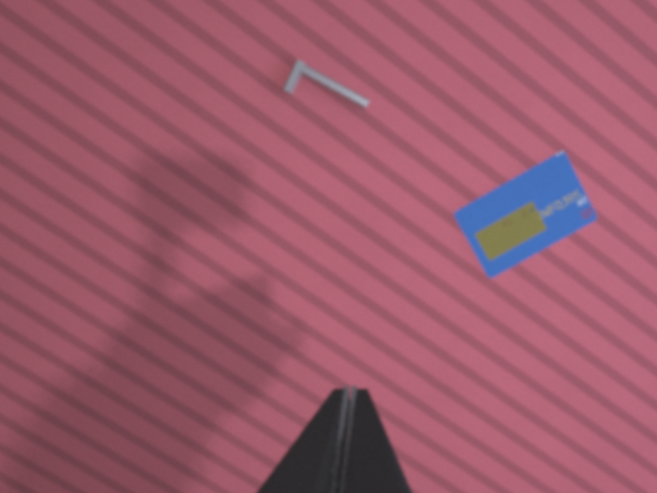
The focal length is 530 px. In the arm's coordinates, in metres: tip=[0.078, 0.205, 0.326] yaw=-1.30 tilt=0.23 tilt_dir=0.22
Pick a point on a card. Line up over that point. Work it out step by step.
Card: at (525, 215)
Spot straight below the gripper: (376, 241)
Gap right in the image: about 0.102 m
Gap up in the image: about 0.018 m
Image right, in the arm's axes = (cos(yaw), sin(yaw)) = (cos(-1.30), sin(-1.30)) = (0.267, -0.964)
Image up, in the arm's axes = (-sin(yaw), cos(yaw)) = (0.964, 0.267)
Move = gap right * image right + gap up * image up = 0.102 * (0.267, -0.964) + 0.018 * (0.964, 0.267) = (0.045, -0.094) m
New position = tip + move = (0.078, 0.205) + (0.045, -0.094) = (0.123, 0.111) m
Distance to move = sqrt(0.045^2 + (-0.094)^2) = 0.104 m
Lined up to begin with (within 0.02 m)? 0.104 >= 0.02, so no
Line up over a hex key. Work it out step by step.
Hex key: at (322, 81)
Spot straight below the gripper: (376, 241)
Gap right in the image: about -0.034 m
Gap up in the image: about 0.104 m
Image right, in the arm's axes = (cos(yaw), sin(yaw)) = (cos(-1.30), sin(-1.30)) = (0.267, -0.964)
Image up, in the arm's axes = (-sin(yaw), cos(yaw)) = (0.964, 0.267)
Move = gap right * image right + gap up * image up = -0.034 * (0.267, -0.964) + 0.104 * (0.964, 0.267) = (0.091, 0.061) m
New position = tip + move = (0.078, 0.205) + (0.091, 0.061) = (0.169, 0.266) m
Distance to move = sqrt(0.091^2 + 0.061^2) = 0.110 m
Lined up to begin with (within 0.02 m)? 0.110 >= 0.02, so no
